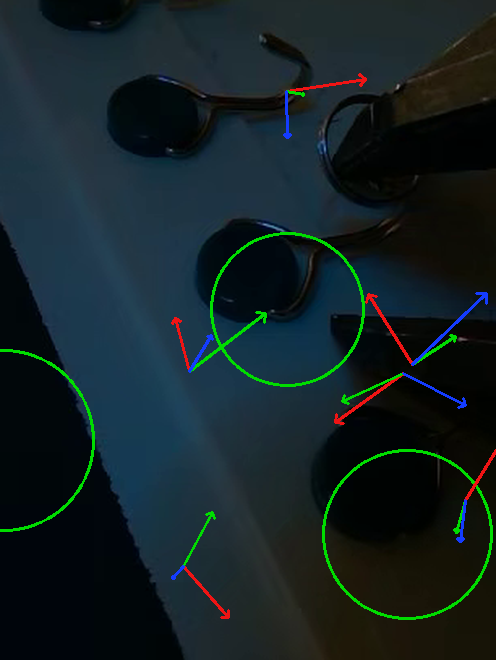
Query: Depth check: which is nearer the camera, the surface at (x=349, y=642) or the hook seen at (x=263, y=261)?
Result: surface at (x=349, y=642)
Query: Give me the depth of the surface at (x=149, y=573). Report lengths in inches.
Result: 3.8
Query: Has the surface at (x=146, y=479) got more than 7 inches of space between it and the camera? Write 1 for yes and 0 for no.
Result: 0
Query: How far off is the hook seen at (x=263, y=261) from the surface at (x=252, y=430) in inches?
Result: 1.2
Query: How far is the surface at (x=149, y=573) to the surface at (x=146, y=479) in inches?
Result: 0.5
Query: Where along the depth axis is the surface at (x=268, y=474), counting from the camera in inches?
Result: 4.0
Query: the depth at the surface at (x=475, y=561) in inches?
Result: 3.8
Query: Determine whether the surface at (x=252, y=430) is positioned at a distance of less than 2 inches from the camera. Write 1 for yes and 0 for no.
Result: 0
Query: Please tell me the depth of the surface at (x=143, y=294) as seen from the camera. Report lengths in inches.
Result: 4.5
